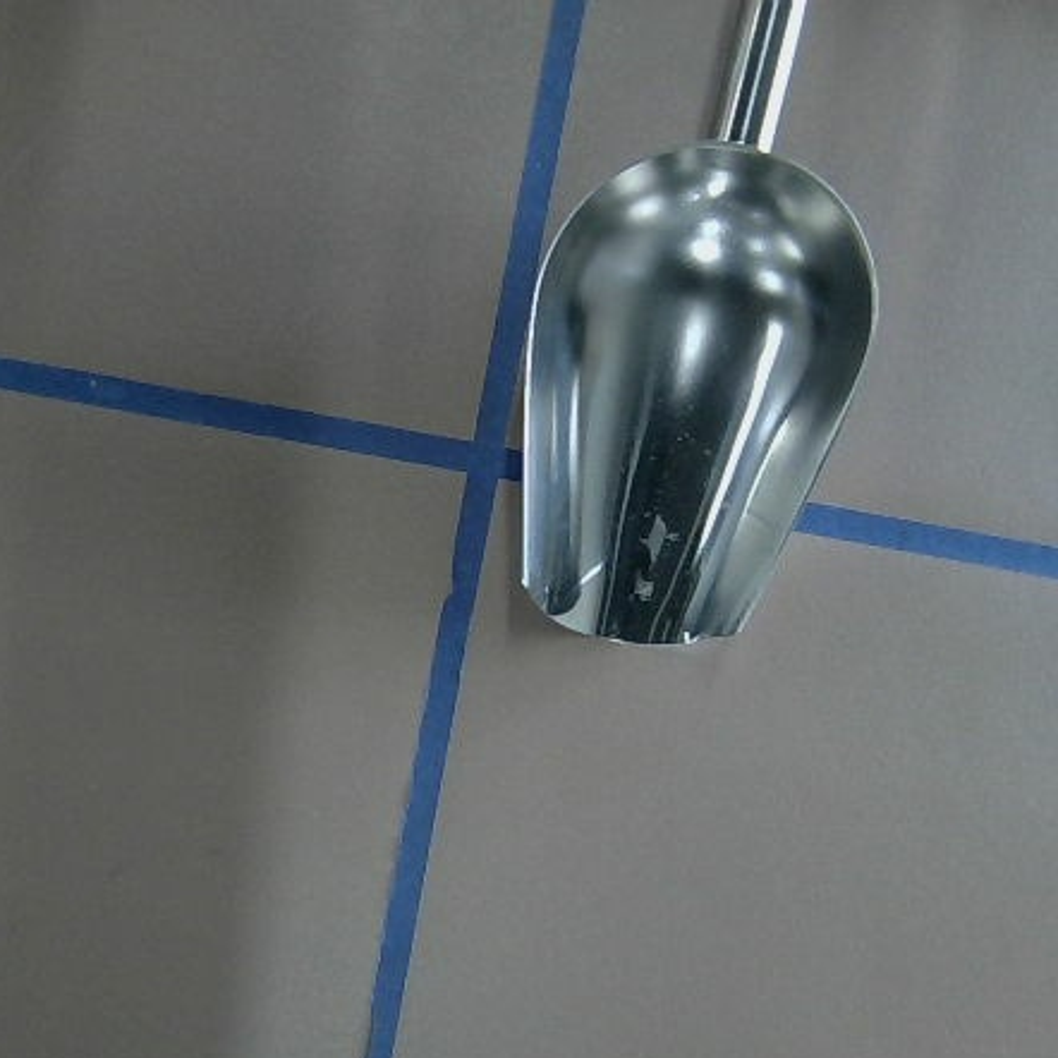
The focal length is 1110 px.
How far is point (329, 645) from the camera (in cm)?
35.3
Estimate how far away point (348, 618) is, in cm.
35.3
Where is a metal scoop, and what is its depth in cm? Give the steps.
Location: (700, 384)
Edges: (532, 295), (866, 343)
Size in pixels = √((866 - 532)² + (343 - 295)²) = 337 px
Physical size ≈ 9.6 cm
Depth = focal length · physical size / size in pixels = 1110 · 9.6 / 337 = 31.6 cm
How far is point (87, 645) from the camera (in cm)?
35.1
